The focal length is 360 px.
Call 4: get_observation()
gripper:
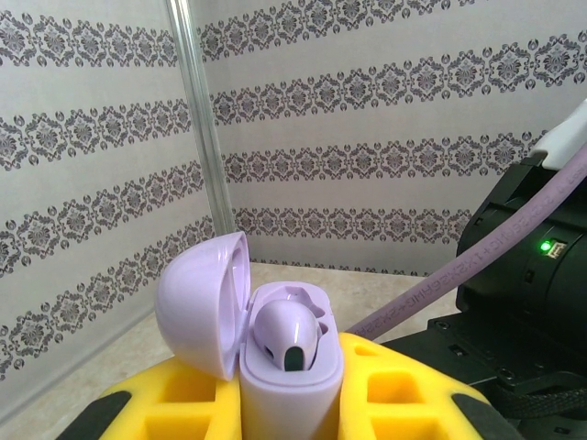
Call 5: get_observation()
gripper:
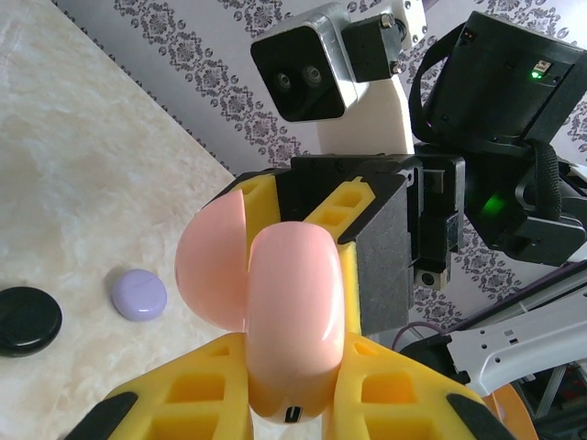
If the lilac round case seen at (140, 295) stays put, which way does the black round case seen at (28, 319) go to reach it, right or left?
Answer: Right.
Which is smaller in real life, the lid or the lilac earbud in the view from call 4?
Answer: The lilac earbud.
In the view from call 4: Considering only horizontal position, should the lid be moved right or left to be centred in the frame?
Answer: Right.
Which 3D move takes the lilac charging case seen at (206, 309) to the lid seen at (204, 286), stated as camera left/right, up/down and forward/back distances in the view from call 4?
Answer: 0.1 cm left; 0.3 cm up; 0.3 cm forward.
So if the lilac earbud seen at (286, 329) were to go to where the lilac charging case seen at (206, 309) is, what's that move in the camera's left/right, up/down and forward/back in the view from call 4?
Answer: 1.4 cm left; 0.4 cm up; 0.2 cm back.
